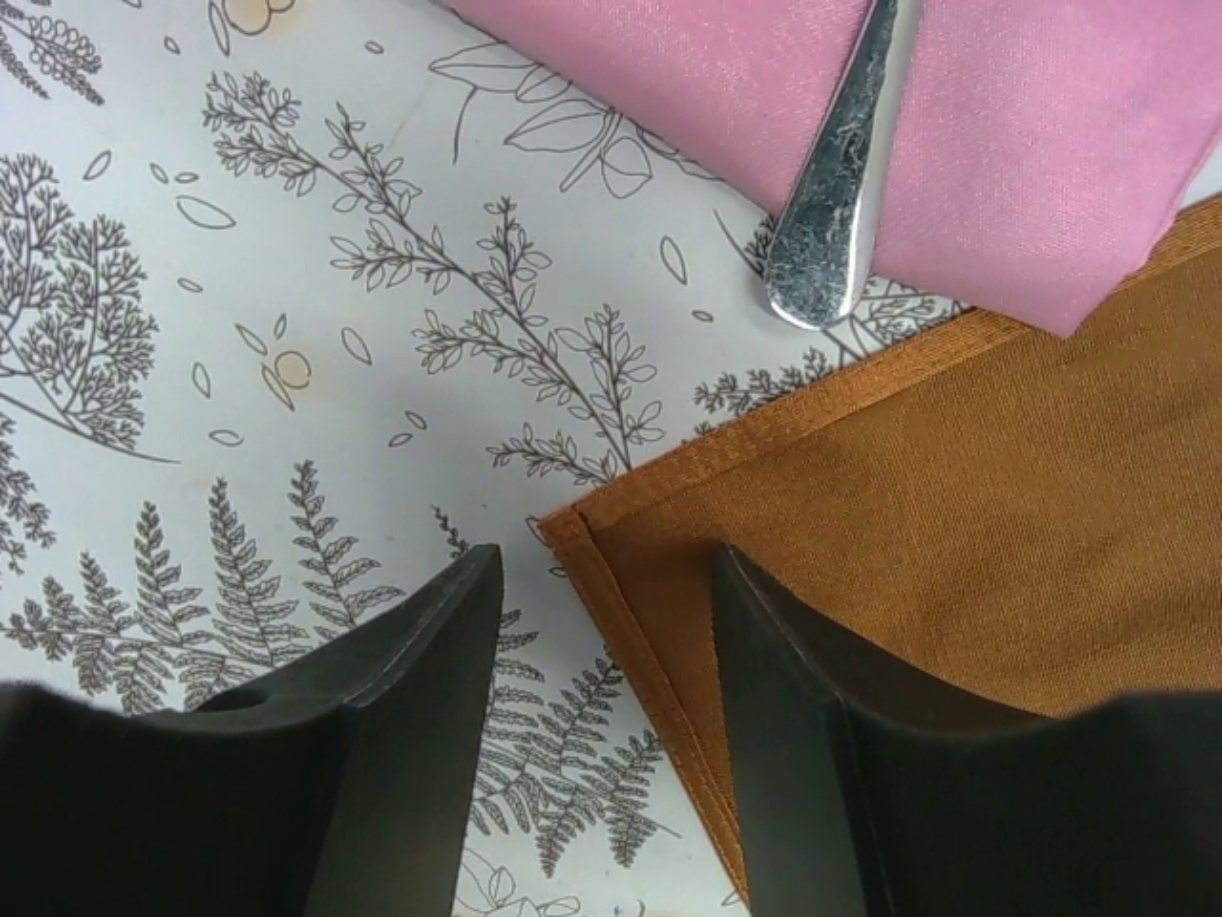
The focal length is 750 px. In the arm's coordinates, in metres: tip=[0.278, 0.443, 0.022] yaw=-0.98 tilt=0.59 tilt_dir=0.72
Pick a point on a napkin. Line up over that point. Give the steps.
Napkin: pixel (1062, 123)
Spot straight below the gripper: (606, 554)
Offset right in the image: about 0.071 m
Offset up in the image: about 0.079 m
Image right, in the arm's axes = (cos(yaw), sin(yaw)) = (cos(-0.98), sin(-0.98)) = (0.557, -0.830)
Image up, in the arm's axes = (-sin(yaw), cos(yaw)) = (0.830, 0.557)
Move = offset right * image right + offset up * image up = 0.071 * (0.557, -0.830) + 0.079 * (0.830, 0.557) = (0.105, -0.015) m
Goal = tip + move = (0.278, 0.443) + (0.105, -0.015) = (0.383, 0.428) m
Length of the move = sqrt(0.105^2 + (-0.015)^2) = 0.106 m
Already lined up (within 0.02 m)? 0.106 >= 0.02, so no
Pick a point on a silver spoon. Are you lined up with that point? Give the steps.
Silver spoon: pixel (816, 272)
Spot straight below the gripper: (606, 554)
Offset right in the image: about 0.036 m
Offset up in the image: about 0.057 m
Image right, in the arm's axes = (cos(yaw), sin(yaw)) = (cos(-0.98), sin(-0.98)) = (0.557, -0.830)
Image up, in the arm's axes = (-sin(yaw), cos(yaw)) = (0.830, 0.557)
Move = offset right * image right + offset up * image up = 0.036 * (0.557, -0.830) + 0.057 * (0.830, 0.557) = (0.067, 0.002) m
Goal = tip + move = (0.278, 0.443) + (0.067, 0.002) = (0.345, 0.445) m
Length of the move = sqrt(0.067^2 + 0.002^2) = 0.067 m
Lined up (within 0.02 m)? 0.067 >= 0.02, so no
